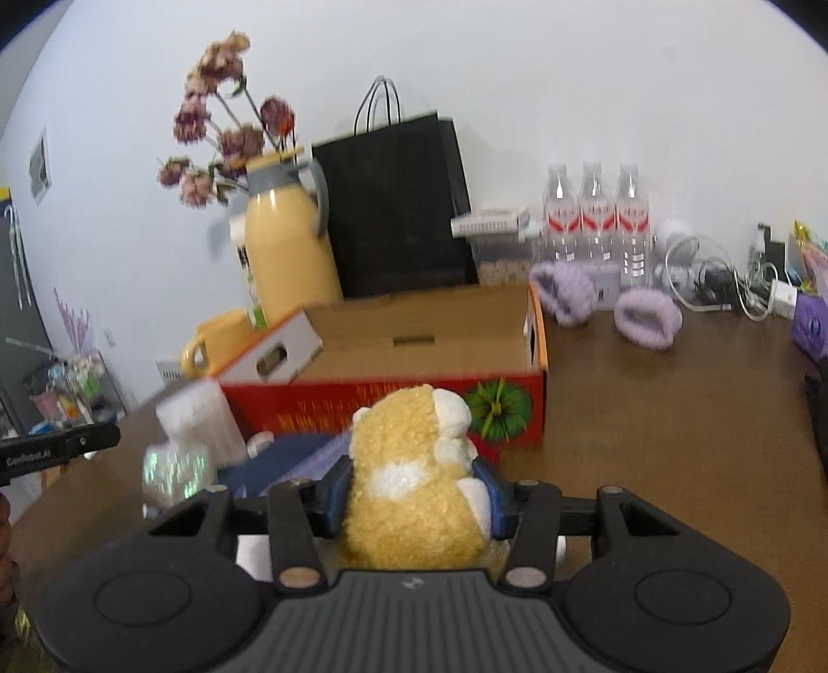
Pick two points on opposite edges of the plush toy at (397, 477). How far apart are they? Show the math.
True size ≈ 3.6 cm
Edge pixels: (353, 477), (473, 477)
Size in the image = 473 - 353 = 120 px
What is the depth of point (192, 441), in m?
0.297
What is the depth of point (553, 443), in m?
0.298
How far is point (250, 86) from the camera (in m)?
0.636
